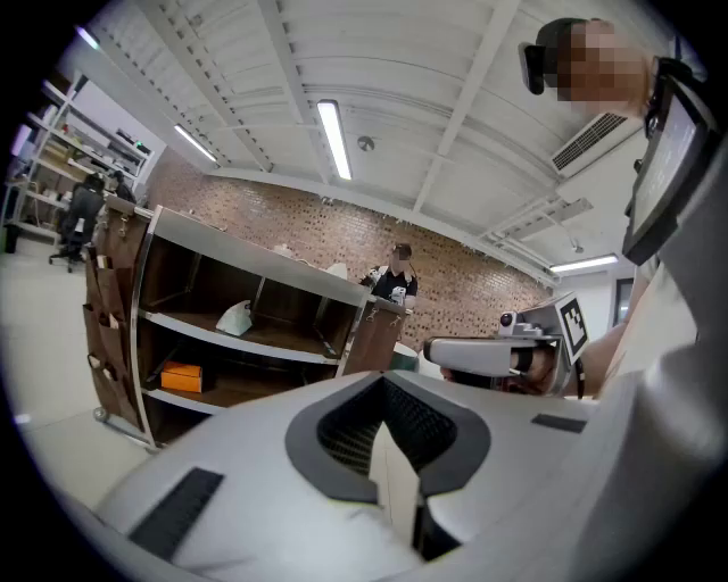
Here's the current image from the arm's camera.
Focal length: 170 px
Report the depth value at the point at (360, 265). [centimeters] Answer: 264.9 cm from the camera.
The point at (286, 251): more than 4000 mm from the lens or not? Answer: Nope
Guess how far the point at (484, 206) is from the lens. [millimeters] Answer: Around 2061 mm.
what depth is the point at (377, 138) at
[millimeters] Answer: It's about 1575 mm away.
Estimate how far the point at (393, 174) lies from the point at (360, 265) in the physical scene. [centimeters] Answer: About 146.2 cm apart.
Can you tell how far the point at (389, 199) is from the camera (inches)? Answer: Its depth is about 107.0 in.
